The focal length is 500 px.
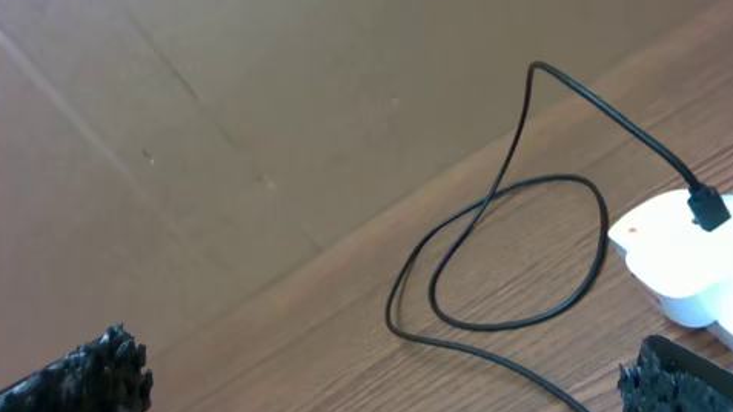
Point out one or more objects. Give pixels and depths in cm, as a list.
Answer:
- white adapter [699, 263]: 23.4 cm

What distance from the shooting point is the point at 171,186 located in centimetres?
64.0

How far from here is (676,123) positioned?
1.332 feet

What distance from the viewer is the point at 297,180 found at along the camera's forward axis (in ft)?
2.084

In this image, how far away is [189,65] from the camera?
0.583m

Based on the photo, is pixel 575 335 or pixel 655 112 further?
pixel 655 112

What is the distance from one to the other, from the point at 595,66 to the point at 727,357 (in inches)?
16.66

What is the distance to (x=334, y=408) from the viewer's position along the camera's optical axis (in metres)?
0.408

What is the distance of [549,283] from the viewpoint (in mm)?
360

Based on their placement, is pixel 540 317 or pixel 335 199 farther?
pixel 335 199

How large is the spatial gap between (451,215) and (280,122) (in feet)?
0.782

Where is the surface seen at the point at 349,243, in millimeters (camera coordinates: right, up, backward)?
(-20, -46, -632)

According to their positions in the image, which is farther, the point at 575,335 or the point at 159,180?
the point at 159,180

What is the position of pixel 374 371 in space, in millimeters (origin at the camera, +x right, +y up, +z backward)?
(7, -133, -410)

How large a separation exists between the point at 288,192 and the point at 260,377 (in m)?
0.227

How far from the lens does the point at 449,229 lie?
0.504m

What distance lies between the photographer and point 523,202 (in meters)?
0.462

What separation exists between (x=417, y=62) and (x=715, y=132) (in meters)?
0.318
